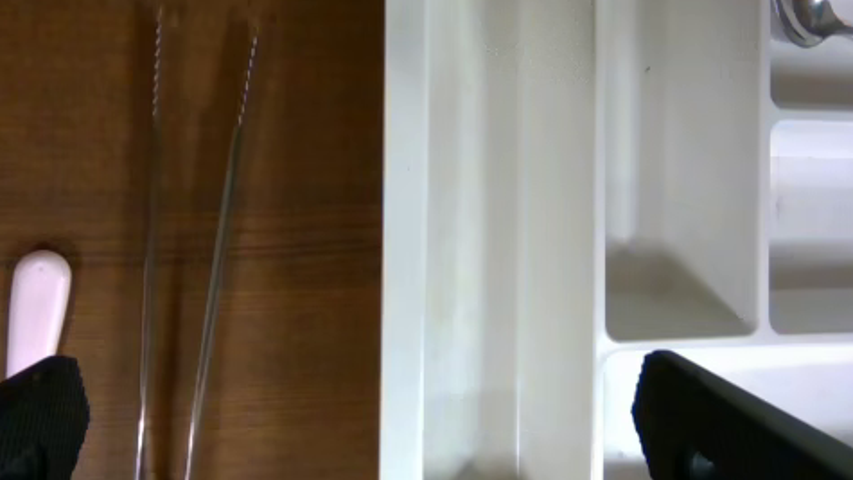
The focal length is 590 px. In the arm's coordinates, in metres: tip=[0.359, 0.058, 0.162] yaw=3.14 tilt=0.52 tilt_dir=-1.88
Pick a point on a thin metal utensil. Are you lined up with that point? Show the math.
Thin metal utensil: at (237, 133)
Going straight down, the gripper lands at: (295, 269)
Gap right in the picture ≈ -0.026 m
Gap up in the picture ≈ 0.061 m
Picture right, in the arm's axes = (cos(yaw), sin(yaw)) = (cos(3.14), sin(3.14)) = (-1.000, 0.002)
Picture up, in the arm's axes = (-sin(yaw), cos(yaw)) = (-0.002, -1.000)
Move = gap right * picture right + gap up * picture up = -0.026 * (-1.000, 0.002) + 0.061 * (-0.002, -1.000) = (0.026, -0.061) m
New position = tip + move = (0.359, 0.058) + (0.026, -0.061) = (0.385, -0.003) m
Distance to move = sqrt(0.026^2 + (-0.061)^2) = 0.066 m
Lined up (within 0.02 m)? 0.066 >= 0.02, so no
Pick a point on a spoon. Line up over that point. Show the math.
Spoon: at (807, 24)
Going straight down, the gripper lands at: (295, 269)
Gap right in the picture ≈ 0.258 m
Gap up in the picture ≈ 0.123 m
Picture right, in the arm's axes = (cos(yaw), sin(yaw)) = (cos(3.14), sin(3.14)) = (-1.000, 0.002)
Picture up, in the arm's axes = (-sin(yaw), cos(yaw)) = (-0.002, -1.000)
Move = gap right * picture right + gap up * picture up = 0.258 * (-1.000, 0.002) + 0.123 * (-0.002, -1.000) = (-0.258, -0.122) m
New position = tip + move = (0.359, 0.058) + (-0.258, -0.122) = (0.101, -0.064) m
Distance to move = sqrt((-0.258)^2 + (-0.122)^2) = 0.285 m
Lined up before moving (within 0.02 m)? 0.285 >= 0.02, so no
